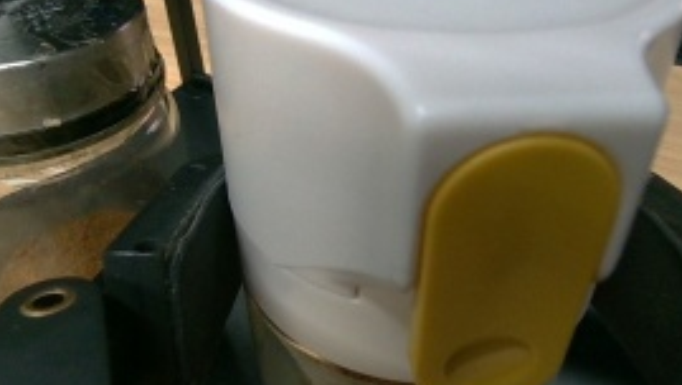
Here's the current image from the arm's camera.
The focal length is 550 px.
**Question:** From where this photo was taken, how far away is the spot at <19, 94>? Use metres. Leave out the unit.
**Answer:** 0.084

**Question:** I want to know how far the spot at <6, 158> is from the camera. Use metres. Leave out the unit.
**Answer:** 0.090

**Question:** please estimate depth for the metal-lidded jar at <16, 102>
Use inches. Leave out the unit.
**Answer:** 3.3

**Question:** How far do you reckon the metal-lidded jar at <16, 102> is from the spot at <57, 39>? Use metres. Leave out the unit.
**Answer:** 0.012

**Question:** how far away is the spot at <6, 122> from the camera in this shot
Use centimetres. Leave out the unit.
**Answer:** 8.7

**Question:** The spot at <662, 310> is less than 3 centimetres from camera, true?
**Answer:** no

